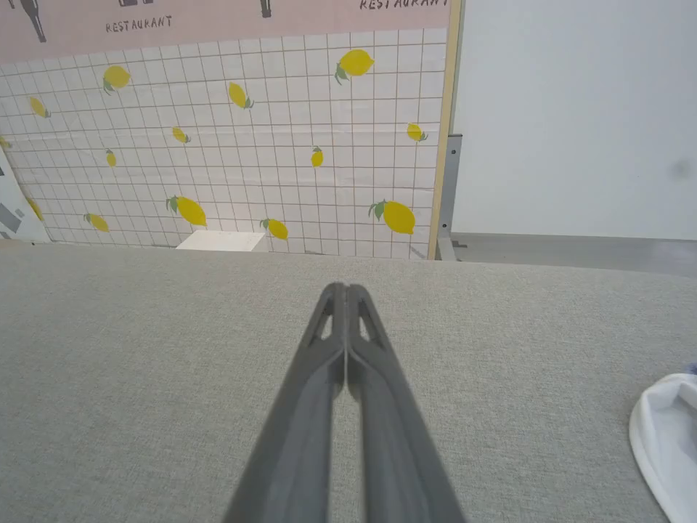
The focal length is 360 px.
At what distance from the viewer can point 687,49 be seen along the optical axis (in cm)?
81.6

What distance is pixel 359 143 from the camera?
85.6cm

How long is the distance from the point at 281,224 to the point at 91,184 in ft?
1.955

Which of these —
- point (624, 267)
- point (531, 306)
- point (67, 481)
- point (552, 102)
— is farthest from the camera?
point (624, 267)

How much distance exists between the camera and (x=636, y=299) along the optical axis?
0.368m

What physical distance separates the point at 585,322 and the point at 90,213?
1290 mm

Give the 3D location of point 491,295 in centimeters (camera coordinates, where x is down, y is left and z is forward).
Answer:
(3.5, -14.7, 37.4)

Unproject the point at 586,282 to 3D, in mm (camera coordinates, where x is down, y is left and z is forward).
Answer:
(23, -259, 398)

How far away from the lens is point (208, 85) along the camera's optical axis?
83.3cm

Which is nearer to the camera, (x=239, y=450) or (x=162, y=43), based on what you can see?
(x=239, y=450)

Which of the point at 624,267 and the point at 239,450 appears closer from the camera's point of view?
the point at 239,450

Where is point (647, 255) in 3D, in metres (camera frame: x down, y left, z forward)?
(-0.018, -0.886, 1.076)

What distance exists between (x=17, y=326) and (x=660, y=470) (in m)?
0.535

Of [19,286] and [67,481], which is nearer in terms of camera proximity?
[67,481]

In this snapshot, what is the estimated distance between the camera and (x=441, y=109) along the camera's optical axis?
0.794 metres

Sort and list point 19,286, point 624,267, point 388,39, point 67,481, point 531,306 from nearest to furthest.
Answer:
point 67,481 → point 531,306 → point 19,286 → point 388,39 → point 624,267

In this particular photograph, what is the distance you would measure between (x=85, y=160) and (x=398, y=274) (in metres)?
1.040

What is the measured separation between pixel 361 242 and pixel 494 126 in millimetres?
463

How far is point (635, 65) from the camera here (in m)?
0.847

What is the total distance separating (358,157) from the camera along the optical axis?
0.872 meters

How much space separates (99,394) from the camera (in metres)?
0.265

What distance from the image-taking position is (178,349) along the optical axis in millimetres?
305

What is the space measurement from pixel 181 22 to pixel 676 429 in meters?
1.019
